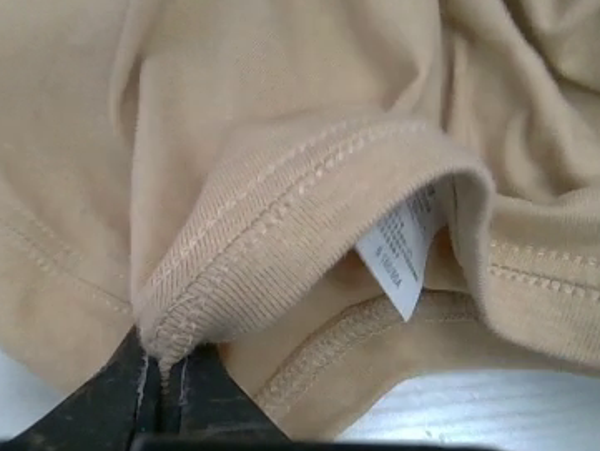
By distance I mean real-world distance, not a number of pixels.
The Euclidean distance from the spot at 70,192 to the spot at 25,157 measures two centimetres.
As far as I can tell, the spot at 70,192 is nineteen centimetres from the camera.
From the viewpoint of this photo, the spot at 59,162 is nineteen centimetres away.
